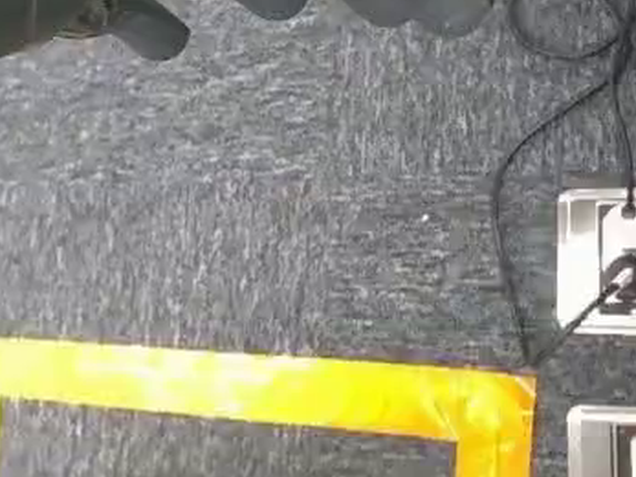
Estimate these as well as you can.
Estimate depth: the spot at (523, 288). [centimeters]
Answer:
About 64.3 cm.
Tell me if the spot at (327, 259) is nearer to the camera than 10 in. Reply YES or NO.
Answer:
NO.
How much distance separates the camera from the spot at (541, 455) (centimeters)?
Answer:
About 61.7 cm.
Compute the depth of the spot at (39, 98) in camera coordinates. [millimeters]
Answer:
About 836 mm.
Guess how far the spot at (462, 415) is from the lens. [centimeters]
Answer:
About 64.1 cm.
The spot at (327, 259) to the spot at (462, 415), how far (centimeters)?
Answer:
About 17.8 cm.
